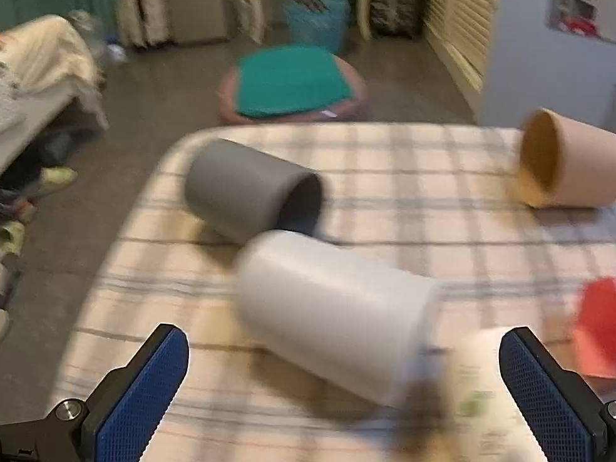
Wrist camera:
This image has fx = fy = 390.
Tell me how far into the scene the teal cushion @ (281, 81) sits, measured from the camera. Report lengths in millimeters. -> I'd estimate 632 millimeters.
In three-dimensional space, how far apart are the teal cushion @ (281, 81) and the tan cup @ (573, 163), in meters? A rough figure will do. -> My estimate is 0.51 meters.
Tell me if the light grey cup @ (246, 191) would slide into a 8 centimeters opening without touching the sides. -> Yes
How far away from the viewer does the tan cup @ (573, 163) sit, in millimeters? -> The tan cup @ (573, 163) sits about 265 millimeters away.
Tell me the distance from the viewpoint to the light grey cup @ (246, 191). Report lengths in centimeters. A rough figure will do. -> Looks like 25 centimeters.
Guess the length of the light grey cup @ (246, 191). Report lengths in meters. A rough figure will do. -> I make the light grey cup @ (246, 191) about 0.11 meters.
